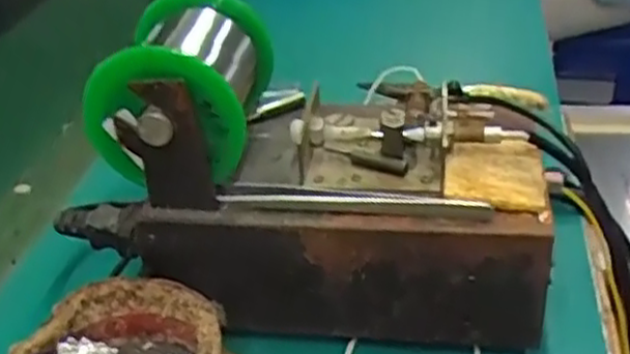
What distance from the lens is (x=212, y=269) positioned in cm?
35.0

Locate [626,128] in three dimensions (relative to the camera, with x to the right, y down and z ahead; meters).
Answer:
(0.499, -0.077, 1.259)

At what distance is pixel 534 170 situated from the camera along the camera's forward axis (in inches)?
13.57

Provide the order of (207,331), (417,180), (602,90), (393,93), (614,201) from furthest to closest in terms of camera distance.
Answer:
(602,90)
(614,201)
(393,93)
(417,180)
(207,331)

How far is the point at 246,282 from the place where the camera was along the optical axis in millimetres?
351

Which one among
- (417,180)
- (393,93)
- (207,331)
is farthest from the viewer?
(393,93)

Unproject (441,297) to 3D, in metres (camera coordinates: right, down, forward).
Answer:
(0.055, 0.052, 0.337)

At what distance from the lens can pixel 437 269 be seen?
0.331 metres

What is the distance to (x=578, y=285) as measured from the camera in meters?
0.417

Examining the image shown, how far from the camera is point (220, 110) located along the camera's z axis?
1.049ft

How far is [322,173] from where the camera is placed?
1.175ft

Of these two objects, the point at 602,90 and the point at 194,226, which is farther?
the point at 602,90

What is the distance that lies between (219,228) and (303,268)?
0.041 meters

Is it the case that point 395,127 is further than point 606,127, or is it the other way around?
point 606,127

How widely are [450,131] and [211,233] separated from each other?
117 millimetres

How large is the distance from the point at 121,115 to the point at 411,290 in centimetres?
14.5

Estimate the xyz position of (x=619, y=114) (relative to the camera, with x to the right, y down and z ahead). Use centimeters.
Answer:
(48.5, -10.0, 125.3)

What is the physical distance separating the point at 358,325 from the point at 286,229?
60 millimetres

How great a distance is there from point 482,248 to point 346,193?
6.3cm

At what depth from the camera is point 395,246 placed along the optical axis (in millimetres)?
328

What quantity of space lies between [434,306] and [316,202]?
69 millimetres

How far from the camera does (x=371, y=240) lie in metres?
0.329

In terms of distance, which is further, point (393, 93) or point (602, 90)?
point (602, 90)
